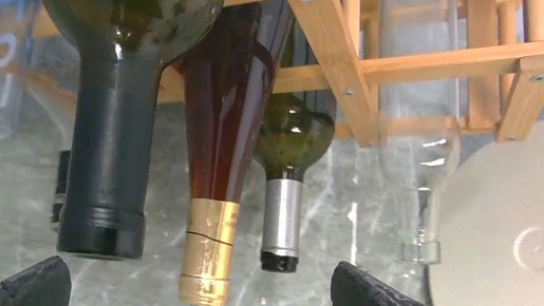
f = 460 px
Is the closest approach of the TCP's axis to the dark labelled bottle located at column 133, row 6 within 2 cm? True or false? False.
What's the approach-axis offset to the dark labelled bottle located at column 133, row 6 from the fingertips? 7.3 cm.
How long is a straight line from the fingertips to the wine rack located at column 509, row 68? 23.1 cm.
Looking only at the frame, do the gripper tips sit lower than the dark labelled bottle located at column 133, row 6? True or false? True.
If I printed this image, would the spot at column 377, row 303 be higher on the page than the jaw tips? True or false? False.
